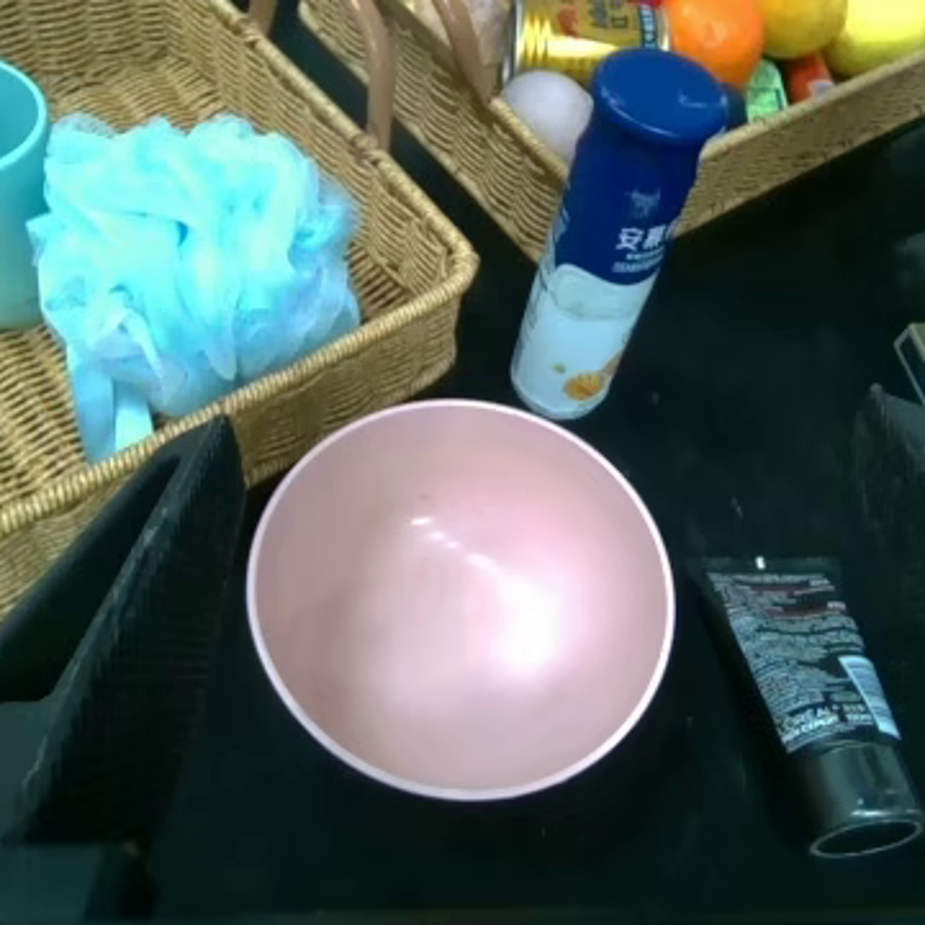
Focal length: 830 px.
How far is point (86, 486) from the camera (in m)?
0.289
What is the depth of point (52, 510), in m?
0.285
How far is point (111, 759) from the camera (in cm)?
8.0
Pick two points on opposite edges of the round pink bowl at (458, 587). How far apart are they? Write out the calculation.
Real size ≈ 14.7 cm
Opposite edges: (314, 452), (610, 748)
Size in pixels = √((610 − 314)² + (748 − 452)²) = 419 px
